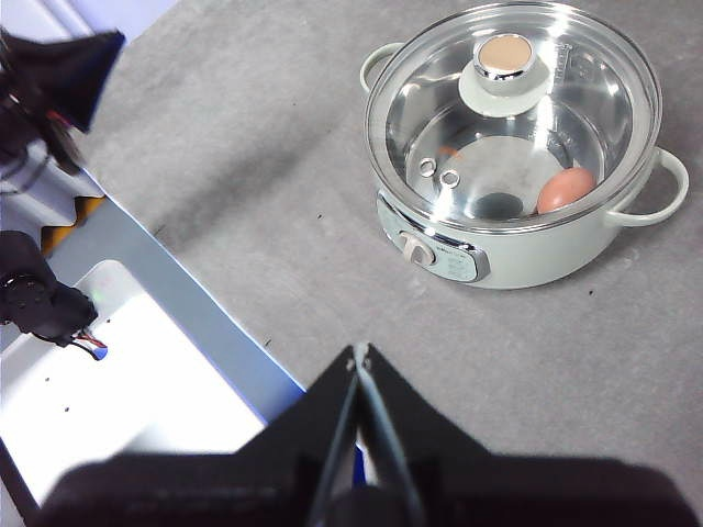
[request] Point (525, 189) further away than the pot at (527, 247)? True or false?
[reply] True
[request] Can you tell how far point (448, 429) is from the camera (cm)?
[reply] It's 8.7 centimeters away.
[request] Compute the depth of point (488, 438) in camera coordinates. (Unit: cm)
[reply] Looks like 44.4 centimeters.
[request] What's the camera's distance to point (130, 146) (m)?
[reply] It's about 0.699 meters away.
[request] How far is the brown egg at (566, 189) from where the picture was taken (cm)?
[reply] Around 42.7 centimeters.
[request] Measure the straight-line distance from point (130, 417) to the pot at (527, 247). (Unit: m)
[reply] Just about 0.433 meters.
